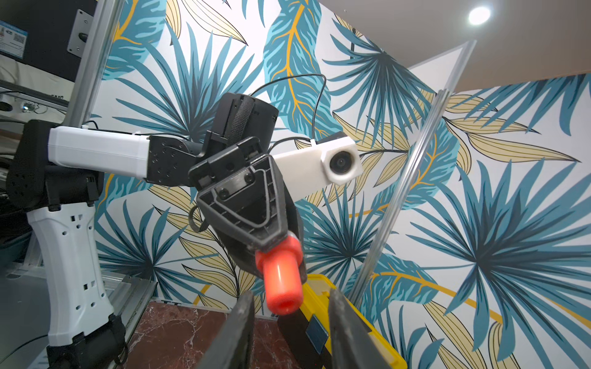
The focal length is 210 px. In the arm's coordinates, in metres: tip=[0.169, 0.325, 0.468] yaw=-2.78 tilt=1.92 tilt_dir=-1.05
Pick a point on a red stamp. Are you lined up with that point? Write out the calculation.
Red stamp: at (281, 280)
Where the gripper would land if lowered straight down: (292, 299)
Error right in the image ~ -0.007 m
Error up in the image ~ 0.004 m
Image right, in the arm's axes = (cos(yaw), sin(yaw)) = (cos(-2.78), sin(-2.78)) = (-0.935, -0.354)
Image up, in the arm's axes = (-sin(yaw), cos(yaw)) = (0.354, -0.935)
Move = error right * image right + error up * image up = -0.007 * (-0.935, -0.354) + 0.004 * (0.354, -0.935) = (0.008, -0.001) m
New position = tip + move = (0.169, 0.325) + (0.008, -0.001) = (0.177, 0.324) m
Length of the move = sqrt(0.008**2 + (-0.001)**2) = 0.008 m
Lined up (within 0.02 m)? 0.008 < 0.02, so yes
